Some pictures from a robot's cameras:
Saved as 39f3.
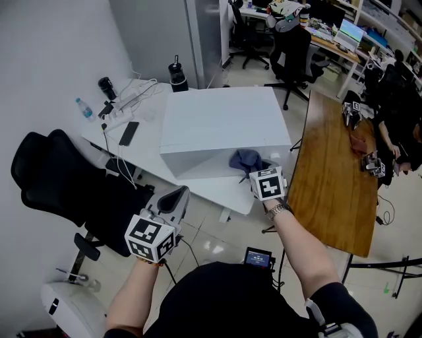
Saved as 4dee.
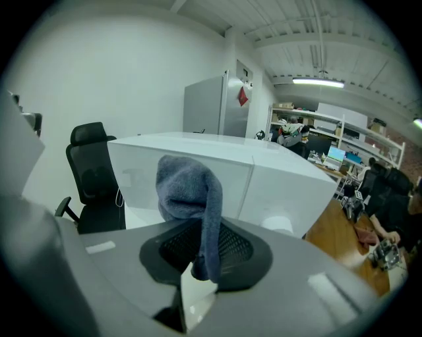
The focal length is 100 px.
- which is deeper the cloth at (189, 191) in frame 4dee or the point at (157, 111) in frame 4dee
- the point at (157, 111) in frame 4dee
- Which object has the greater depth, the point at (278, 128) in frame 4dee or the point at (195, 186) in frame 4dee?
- the point at (278, 128) in frame 4dee
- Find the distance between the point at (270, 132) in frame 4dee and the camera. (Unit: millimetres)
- 2650 mm
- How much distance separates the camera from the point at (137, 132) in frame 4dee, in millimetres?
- 863 mm
